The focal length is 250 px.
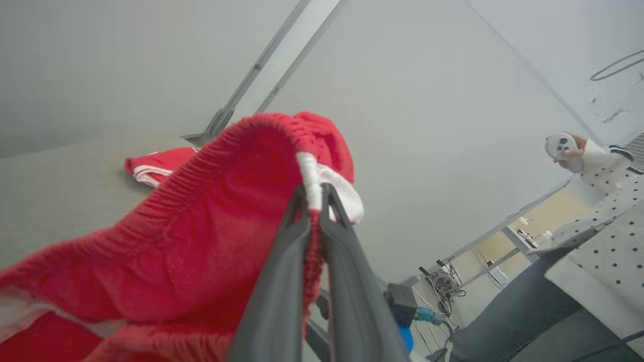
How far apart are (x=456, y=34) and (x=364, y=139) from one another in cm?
43.9

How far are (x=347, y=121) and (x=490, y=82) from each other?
47.4cm

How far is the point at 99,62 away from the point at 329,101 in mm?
662

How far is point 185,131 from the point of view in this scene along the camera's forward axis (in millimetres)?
973

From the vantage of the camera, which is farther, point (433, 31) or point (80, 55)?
point (433, 31)

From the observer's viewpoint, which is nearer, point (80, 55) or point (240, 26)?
point (80, 55)

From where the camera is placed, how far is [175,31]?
0.63 metres

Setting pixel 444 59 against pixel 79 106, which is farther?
pixel 444 59

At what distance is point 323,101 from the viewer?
933mm

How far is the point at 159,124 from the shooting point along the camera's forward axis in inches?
32.83

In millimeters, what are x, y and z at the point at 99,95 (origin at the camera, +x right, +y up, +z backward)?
(-556, 193, -594)

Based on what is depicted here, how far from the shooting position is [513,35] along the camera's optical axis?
0.73m

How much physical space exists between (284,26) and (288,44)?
0.227ft

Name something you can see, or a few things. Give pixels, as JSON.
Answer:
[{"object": "white controller", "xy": [561, 146]}]

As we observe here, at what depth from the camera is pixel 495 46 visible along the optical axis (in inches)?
29.51

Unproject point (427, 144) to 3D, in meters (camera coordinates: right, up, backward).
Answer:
(0.372, 0.099, -0.867)

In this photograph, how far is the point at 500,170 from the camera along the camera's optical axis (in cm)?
81.6

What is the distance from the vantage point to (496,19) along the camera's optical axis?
0.73 m
